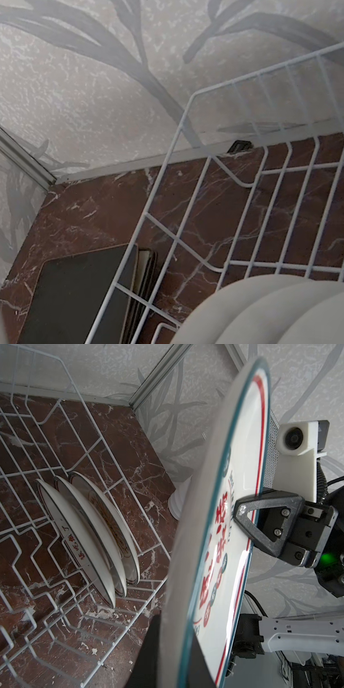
Compared with pixel x=255, y=227, is pixel x=161, y=220 farther from the camera?

Yes.

closer to camera: pixel x=136, y=107 or pixel x=205, y=213?

Pixel x=205, y=213.

i need the depth for pixel x=88, y=181
A rough figure will do.

76 centimetres.

distance from camera to pixel x=63, y=215? A rough figure will do.

74 centimetres.

Does pixel x=140, y=59 fall at a range of less than 90 centimetres from the camera?

Yes.

